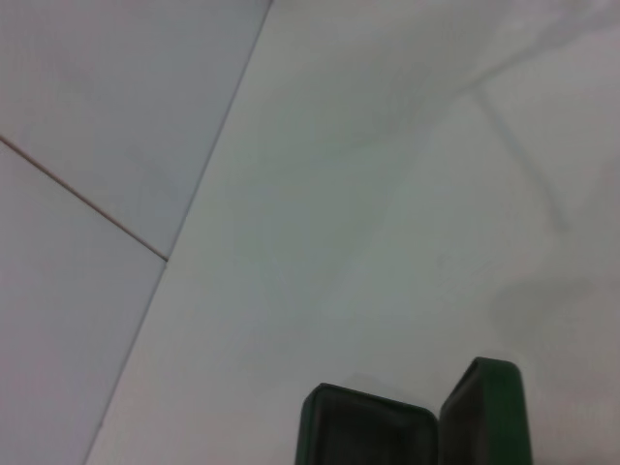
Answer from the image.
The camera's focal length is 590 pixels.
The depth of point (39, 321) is 0.394 m.
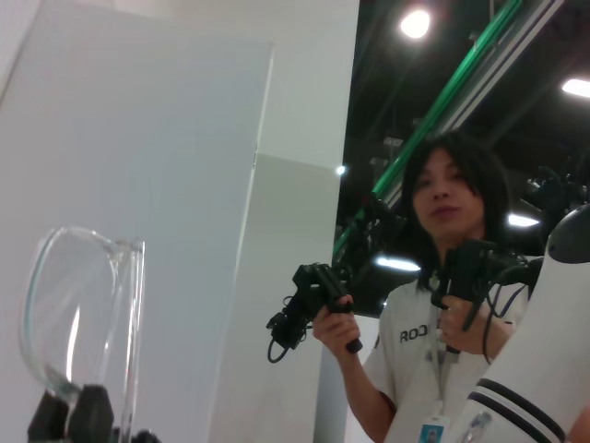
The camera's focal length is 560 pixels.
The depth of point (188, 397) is 0.740 m.
